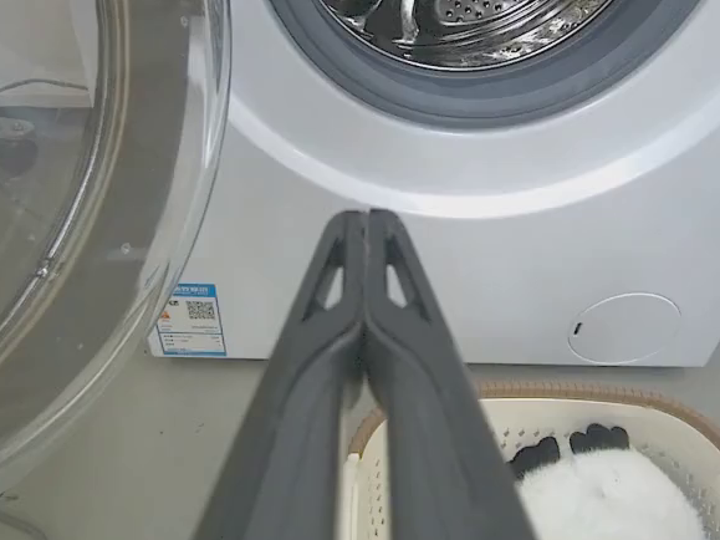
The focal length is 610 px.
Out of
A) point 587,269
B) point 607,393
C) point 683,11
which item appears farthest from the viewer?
point 587,269

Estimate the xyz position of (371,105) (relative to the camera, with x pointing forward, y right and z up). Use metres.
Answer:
(0.483, 0.007, 0.133)

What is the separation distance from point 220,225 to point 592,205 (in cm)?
32.6

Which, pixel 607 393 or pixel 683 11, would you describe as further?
pixel 607 393

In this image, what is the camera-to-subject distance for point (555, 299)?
603 millimetres

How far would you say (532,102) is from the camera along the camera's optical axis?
1.561ft

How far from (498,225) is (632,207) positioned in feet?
0.383

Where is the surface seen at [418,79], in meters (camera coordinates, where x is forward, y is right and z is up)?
(0.484, 0.046, 0.156)

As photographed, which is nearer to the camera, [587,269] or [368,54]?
[368,54]

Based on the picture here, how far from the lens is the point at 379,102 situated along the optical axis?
481mm

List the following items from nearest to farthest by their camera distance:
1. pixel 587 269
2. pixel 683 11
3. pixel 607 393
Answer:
pixel 683 11
pixel 607 393
pixel 587 269

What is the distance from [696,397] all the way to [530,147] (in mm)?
380

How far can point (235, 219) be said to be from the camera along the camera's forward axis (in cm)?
53.9

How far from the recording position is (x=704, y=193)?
0.510m

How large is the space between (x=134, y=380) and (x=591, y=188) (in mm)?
514

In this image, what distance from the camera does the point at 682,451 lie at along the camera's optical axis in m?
0.493

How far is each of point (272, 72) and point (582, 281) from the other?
34.8 cm

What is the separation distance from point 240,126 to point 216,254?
140 mm

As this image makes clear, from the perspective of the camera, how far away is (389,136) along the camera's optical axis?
499 millimetres

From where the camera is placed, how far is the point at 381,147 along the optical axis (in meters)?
0.505

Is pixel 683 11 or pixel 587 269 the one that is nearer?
pixel 683 11

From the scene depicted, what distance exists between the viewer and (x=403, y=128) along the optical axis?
494 mm

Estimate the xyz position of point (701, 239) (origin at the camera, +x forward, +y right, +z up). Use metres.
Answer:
(0.546, 0.311, 0.027)
